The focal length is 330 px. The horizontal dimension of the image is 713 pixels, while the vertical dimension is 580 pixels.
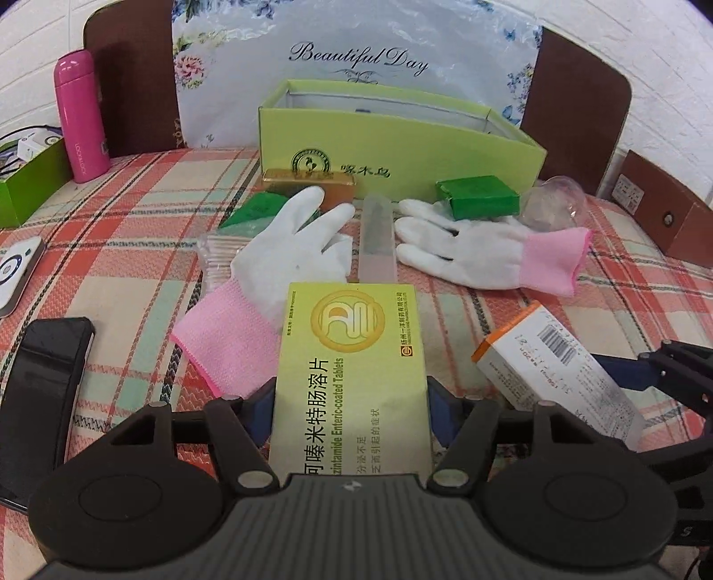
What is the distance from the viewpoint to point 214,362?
0.174 meters

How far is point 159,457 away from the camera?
0.063m

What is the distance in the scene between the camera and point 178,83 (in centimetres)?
32.1

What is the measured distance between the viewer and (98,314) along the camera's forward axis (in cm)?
19.0

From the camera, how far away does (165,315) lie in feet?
0.653

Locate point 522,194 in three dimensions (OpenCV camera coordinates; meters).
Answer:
(0.179, -0.113, 0.302)

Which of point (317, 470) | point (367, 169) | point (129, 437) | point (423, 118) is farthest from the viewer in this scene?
point (423, 118)

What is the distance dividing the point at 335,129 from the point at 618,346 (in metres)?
0.319

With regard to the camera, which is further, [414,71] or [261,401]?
[414,71]

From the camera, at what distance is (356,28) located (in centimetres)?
29.7

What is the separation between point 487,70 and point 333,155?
0.876 ft

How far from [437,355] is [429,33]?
1.246 ft

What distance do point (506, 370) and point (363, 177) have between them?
0.214 metres

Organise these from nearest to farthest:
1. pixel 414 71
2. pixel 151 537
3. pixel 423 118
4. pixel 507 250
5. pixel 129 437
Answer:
pixel 151 537 → pixel 129 437 → pixel 507 250 → pixel 414 71 → pixel 423 118

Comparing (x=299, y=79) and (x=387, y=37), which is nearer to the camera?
(x=387, y=37)

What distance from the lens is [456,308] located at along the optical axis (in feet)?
0.757

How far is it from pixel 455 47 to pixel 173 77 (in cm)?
36.8

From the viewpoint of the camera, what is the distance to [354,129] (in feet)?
0.842

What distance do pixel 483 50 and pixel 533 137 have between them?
0.510 ft

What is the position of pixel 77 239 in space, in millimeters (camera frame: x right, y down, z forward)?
(-268, -61, 237)

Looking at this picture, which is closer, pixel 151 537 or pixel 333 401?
pixel 151 537

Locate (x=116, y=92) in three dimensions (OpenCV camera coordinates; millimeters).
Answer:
(-339, -302, 313)

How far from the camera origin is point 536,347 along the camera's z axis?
0.548 feet
